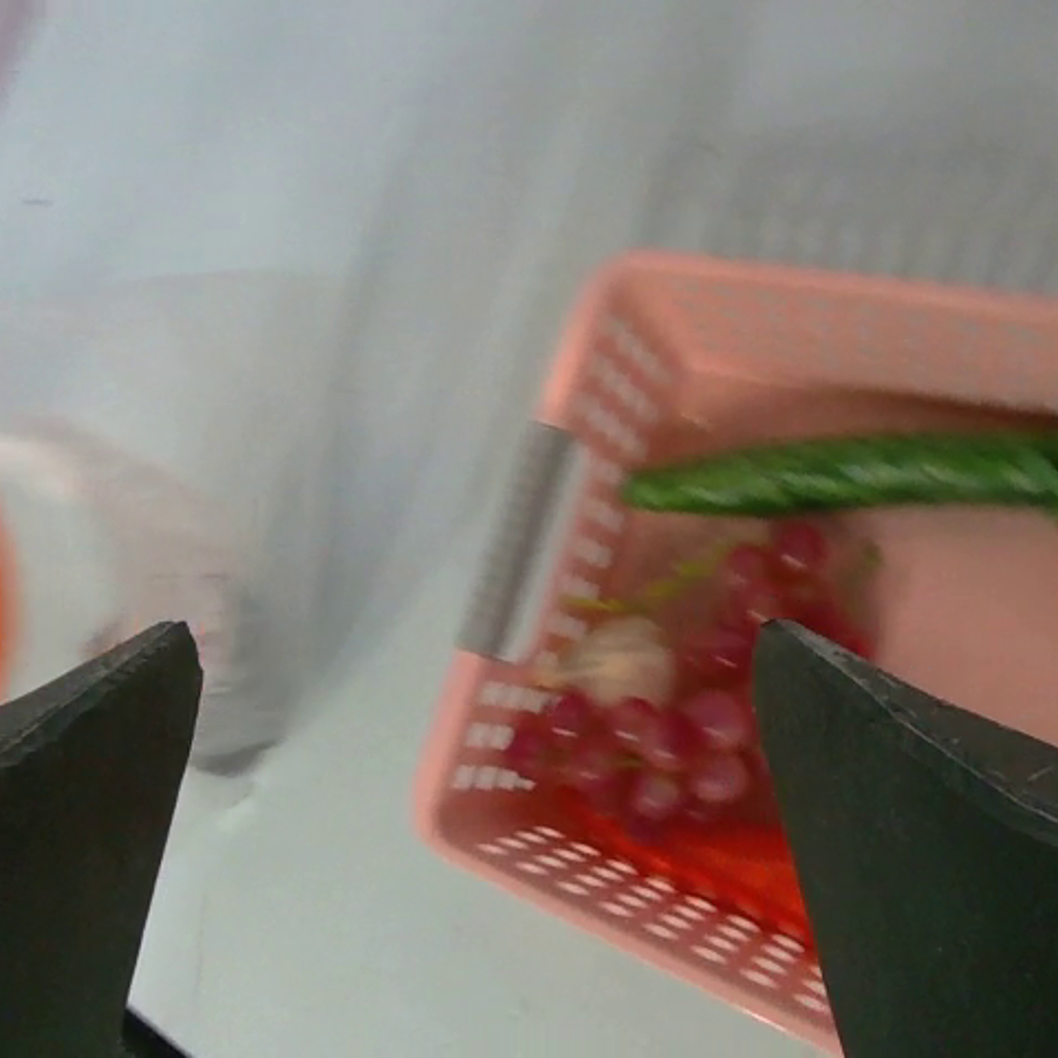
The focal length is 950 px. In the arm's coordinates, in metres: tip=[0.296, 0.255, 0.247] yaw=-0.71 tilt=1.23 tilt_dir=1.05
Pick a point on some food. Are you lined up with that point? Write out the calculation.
Food: at (704, 706)
Where the gripper would land if lowered vertically: (770, 744)
Error right in the picture ≈ -0.009 m
Error up in the picture ≈ 0.008 m
Picture right, in the arm's axes = (cos(yaw), sin(yaw)) = (cos(-0.71), sin(-0.71)) = (0.758, -0.652)
Picture up, in the arm's axes = (-sin(yaw), cos(yaw)) = (0.652, 0.758)
Move = error right × picture right + error up × picture up = -0.009 × (0.758, -0.652) + 0.008 × (0.652, 0.758) = (-0.002, 0.012) m
New position = tip + move = (0.296, 0.255) + (-0.002, 0.012) = (0.294, 0.267) m
Distance to move = √((-0.002)² + 0.012²) = 0.012 m
Lined up (within 0.02 m)? 0.012 < 0.02, so yes
